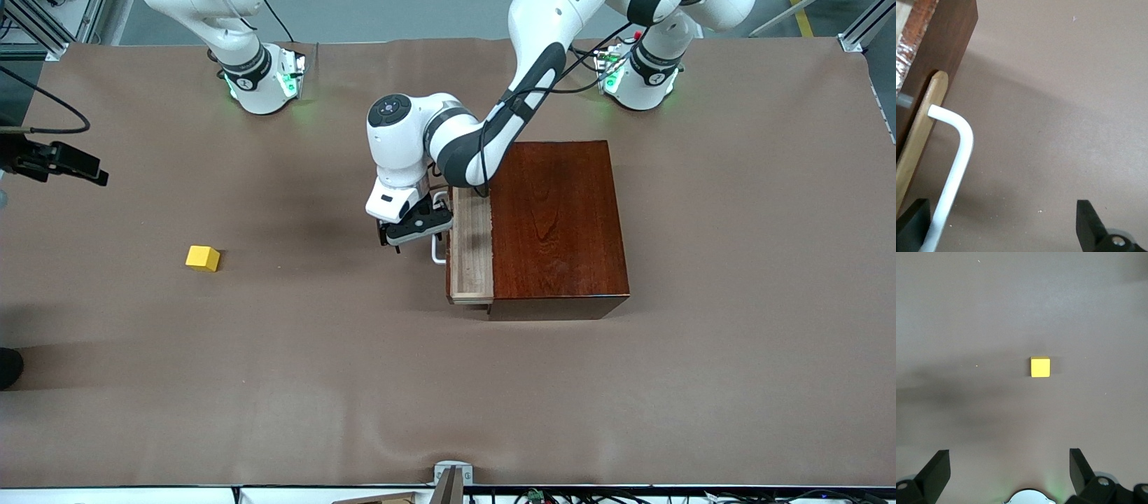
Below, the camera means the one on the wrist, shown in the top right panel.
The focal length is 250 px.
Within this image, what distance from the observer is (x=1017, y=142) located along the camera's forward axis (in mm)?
286

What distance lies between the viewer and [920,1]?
11.6cm

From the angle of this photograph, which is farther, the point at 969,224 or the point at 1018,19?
the point at 1018,19

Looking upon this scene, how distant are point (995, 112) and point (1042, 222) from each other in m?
0.14

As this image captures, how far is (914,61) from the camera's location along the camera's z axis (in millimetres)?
115

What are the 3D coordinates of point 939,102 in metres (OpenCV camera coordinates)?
(-0.050, -0.014, 0.148)

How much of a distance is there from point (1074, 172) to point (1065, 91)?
0.314 feet

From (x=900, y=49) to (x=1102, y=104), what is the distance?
0.782 feet

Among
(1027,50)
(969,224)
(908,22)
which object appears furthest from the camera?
(1027,50)

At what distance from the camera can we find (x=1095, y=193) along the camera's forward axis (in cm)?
28.4

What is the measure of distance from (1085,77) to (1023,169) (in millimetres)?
133

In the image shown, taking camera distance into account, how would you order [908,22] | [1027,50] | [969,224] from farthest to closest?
[1027,50], [969,224], [908,22]

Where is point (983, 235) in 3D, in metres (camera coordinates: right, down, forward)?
(-0.043, 0.122, 0.275)

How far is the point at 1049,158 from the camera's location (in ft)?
0.94

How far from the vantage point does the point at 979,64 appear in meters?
0.29

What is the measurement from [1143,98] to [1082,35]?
107 millimetres

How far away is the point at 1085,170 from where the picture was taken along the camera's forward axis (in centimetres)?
28.6

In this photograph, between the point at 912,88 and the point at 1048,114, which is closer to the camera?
the point at 912,88

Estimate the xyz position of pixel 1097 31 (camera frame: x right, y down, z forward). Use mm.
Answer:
(94, -118, 303)

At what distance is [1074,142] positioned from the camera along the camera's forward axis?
28.9cm

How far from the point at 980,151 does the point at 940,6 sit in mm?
186

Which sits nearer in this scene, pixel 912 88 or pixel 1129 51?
pixel 912 88

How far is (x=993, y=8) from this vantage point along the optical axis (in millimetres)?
301
